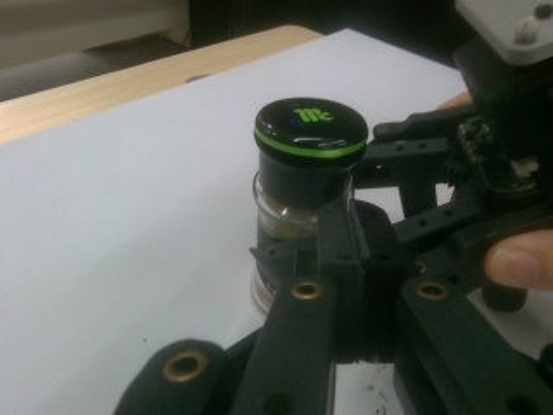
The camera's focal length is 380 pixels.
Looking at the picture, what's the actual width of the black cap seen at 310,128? 0.035 m
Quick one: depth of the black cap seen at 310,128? 0.128 m
